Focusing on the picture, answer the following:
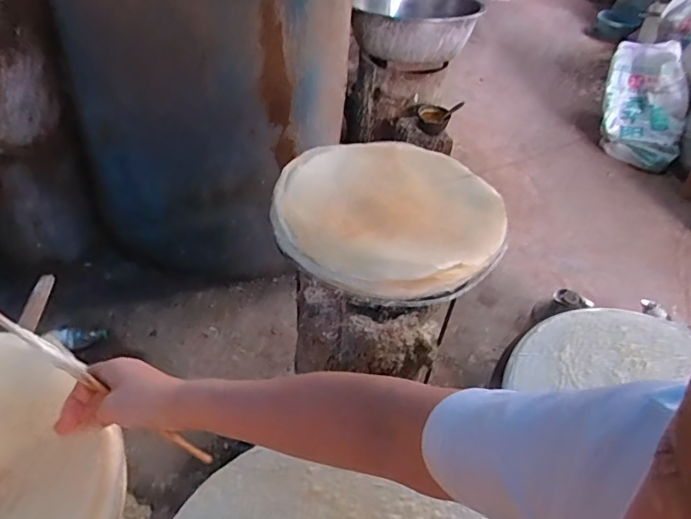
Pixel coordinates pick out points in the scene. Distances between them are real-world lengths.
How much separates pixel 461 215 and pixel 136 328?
1203mm

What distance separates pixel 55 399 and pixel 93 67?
1.168 m

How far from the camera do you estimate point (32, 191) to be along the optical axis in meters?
1.542

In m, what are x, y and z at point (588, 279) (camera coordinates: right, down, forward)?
(1.004, 0.083, 2.139)

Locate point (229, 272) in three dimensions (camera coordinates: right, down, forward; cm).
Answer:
(-41.1, 4.6, 182.7)

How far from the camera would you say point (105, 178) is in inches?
65.08

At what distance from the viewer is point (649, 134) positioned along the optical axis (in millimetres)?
2527

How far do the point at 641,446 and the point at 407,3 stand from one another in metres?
2.359

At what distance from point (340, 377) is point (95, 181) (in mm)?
1505

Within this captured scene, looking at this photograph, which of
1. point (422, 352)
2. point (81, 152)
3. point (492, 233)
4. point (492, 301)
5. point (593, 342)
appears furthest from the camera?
point (492, 301)

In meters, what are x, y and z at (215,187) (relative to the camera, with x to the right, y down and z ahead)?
(-0.406, -0.224, 1.608)

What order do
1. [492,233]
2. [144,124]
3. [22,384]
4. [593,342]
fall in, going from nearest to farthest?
[22,384] → [593,342] → [492,233] → [144,124]

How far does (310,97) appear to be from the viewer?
1520 millimetres

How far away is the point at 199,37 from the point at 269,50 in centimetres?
18.1

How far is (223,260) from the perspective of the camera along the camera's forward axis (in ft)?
5.910

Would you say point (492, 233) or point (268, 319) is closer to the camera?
point (492, 233)

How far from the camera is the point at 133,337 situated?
1.624 m

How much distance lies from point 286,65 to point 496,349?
1.129 metres

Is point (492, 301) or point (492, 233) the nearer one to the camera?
point (492, 233)

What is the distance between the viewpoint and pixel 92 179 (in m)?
1.663

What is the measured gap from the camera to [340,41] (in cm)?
157.8

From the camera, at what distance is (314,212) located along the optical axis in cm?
82.4

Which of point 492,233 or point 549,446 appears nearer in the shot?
point 549,446
